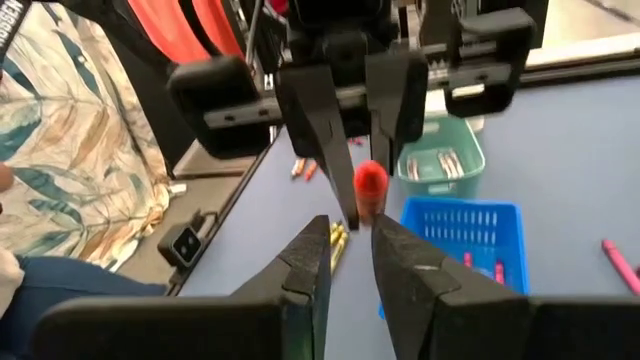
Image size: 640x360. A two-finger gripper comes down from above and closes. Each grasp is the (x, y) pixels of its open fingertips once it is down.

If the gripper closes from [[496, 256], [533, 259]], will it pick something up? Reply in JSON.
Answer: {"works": true}

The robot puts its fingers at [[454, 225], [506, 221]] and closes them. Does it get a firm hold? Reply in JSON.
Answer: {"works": false, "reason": "too_narrow"}

